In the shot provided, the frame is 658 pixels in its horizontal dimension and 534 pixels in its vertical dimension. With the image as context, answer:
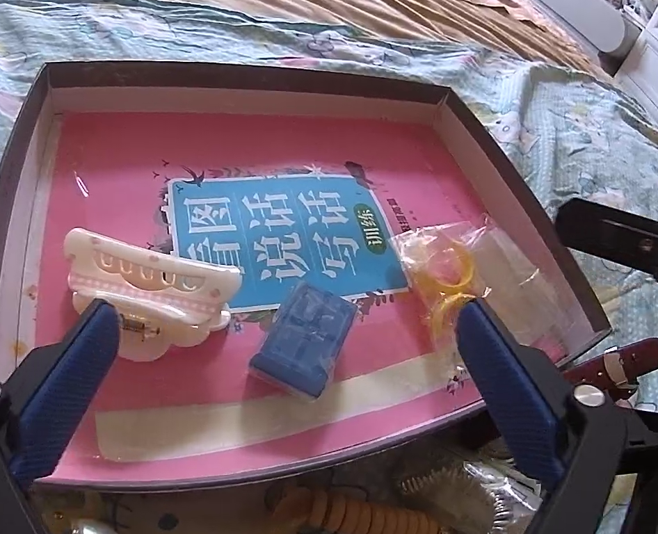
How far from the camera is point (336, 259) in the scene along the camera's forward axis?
22.7 centimetres

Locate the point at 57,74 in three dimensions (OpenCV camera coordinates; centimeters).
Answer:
(-16.2, -11.0, 19.9)

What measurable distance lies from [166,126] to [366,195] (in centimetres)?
13.2

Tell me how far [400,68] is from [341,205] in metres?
0.210

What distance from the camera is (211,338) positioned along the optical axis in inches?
7.13

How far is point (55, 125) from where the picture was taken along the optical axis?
21.1 cm

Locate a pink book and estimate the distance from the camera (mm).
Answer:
(217, 143), 249 mm

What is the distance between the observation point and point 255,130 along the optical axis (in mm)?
267

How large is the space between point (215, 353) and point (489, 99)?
1.235 feet

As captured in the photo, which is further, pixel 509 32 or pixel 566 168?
pixel 509 32

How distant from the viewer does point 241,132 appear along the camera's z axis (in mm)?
261

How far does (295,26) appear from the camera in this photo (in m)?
0.379

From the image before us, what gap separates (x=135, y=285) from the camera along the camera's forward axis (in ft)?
0.507

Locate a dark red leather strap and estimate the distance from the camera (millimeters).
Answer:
(627, 359), 129 millimeters

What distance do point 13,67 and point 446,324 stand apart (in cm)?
34.2

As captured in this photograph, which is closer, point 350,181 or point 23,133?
point 23,133

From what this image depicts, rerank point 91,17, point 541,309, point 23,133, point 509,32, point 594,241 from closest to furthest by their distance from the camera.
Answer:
point 594,241, point 23,133, point 541,309, point 91,17, point 509,32

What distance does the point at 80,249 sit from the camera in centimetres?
15.1

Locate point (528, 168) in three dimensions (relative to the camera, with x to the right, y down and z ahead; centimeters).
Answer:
(17.5, -7.8, 33.7)
